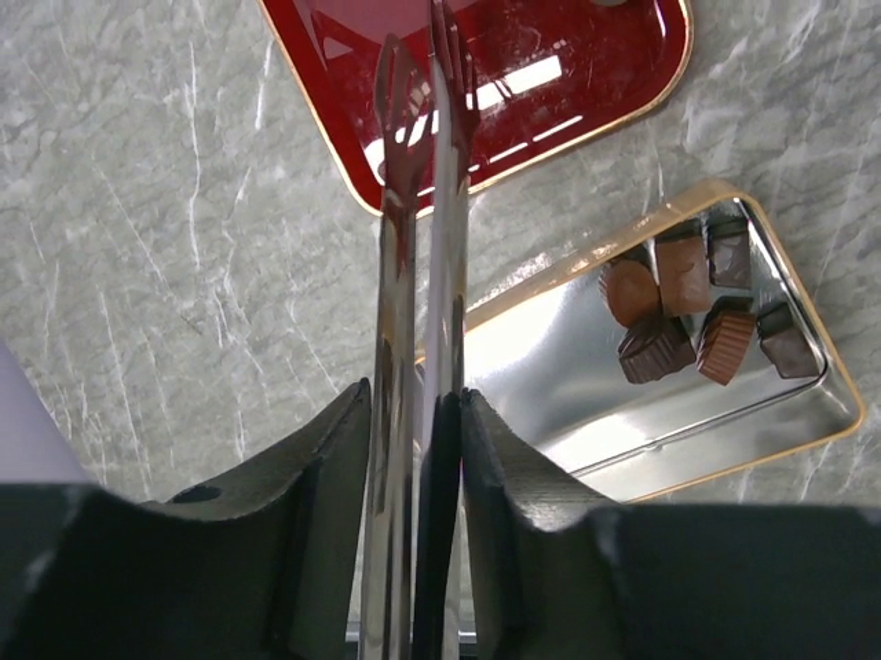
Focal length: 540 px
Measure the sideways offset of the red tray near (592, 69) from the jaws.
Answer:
Something like 7.3cm to the right.
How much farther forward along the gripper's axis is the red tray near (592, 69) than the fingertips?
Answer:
16.3cm from the fingertips.
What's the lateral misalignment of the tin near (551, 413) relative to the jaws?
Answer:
Approximately 7.0cm to the right.
